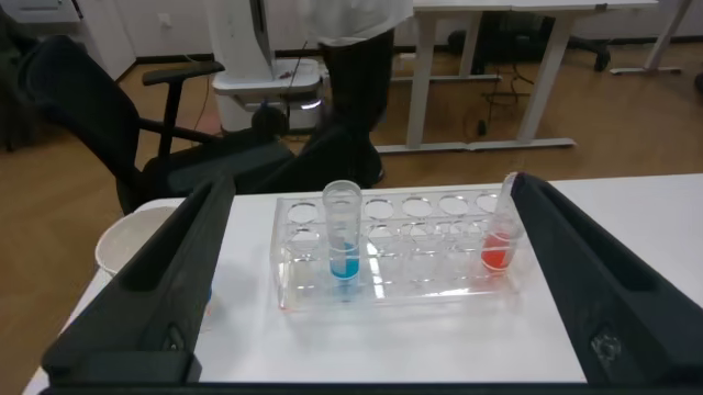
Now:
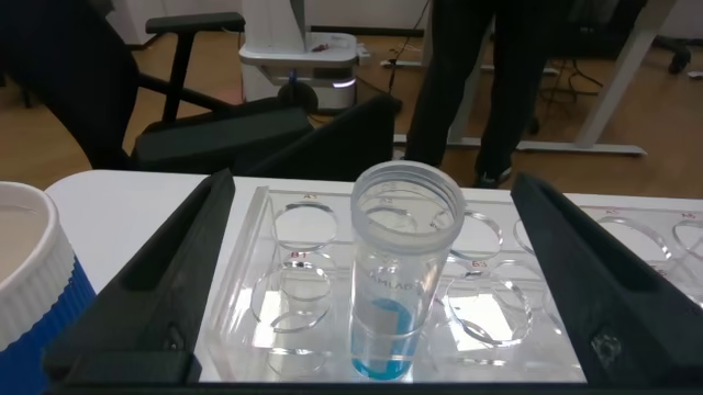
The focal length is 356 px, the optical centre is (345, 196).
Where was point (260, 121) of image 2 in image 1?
[254, 154]
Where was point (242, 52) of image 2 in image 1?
[215, 84]
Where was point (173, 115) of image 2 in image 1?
[167, 151]
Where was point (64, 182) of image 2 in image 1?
[140, 209]
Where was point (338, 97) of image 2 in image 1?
[307, 117]
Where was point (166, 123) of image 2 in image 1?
[163, 158]
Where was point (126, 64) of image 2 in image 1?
[129, 111]
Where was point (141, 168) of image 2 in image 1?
[175, 195]
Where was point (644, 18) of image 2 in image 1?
[554, 34]
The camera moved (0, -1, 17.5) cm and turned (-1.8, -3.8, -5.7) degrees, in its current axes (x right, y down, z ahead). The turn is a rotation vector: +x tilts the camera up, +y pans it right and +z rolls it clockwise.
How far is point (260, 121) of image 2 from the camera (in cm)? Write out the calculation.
In image 1: (254, 154)
Lens distortion: small
With the camera's turn undone = (254, 154) rotated by (1.8, 3.8, 5.7) degrees = (283, 136)
Shift in x = 283 - 260 = 23 px
Pixels from centre = 283 - 345 = -62 px
Depth = (focal length * move right - pixels from centre * move ahead) / shift = (356 * 0 - (-62) * 17.5) / 23 = (0 - (-1085)) / 23 = 1085 / 23 = 47.2 cm
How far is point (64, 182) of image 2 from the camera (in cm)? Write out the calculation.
In image 1: (140, 209)
Lens distortion: small
With the camera's turn undone = (140, 209) rotated by (1.8, 3.8, 5.7) degrees = (171, 179)
Shift in x = 171 - 64 = 107 px
Pixels from centre = 171 - 345 = -174 px
Depth = (focal length * move right - pixels from centre * move ahead) / shift = (356 * 0 - (-174) * 17.5) / 107 = (0 - (-3045)) / 107 = 3045 / 107 = 28.5 cm
